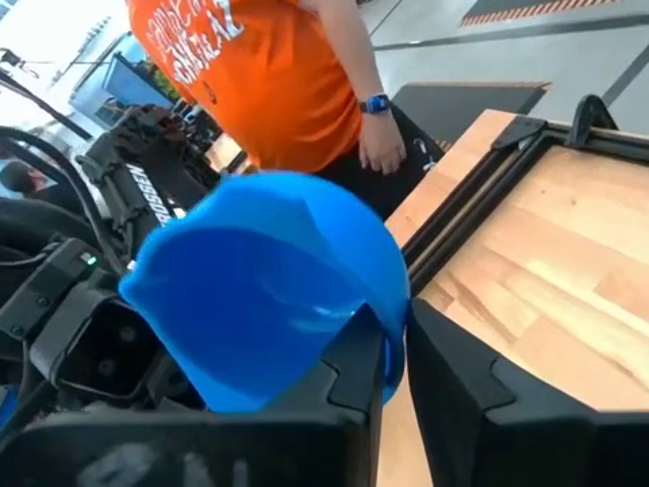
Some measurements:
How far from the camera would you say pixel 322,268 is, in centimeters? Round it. 12 cm.
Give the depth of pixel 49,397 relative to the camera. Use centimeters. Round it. 23 cm.
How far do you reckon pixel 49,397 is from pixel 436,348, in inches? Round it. 9 in.
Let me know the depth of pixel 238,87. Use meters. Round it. 0.79 m.
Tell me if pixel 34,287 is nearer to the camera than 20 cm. Nope.
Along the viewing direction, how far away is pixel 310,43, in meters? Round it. 0.76 m.
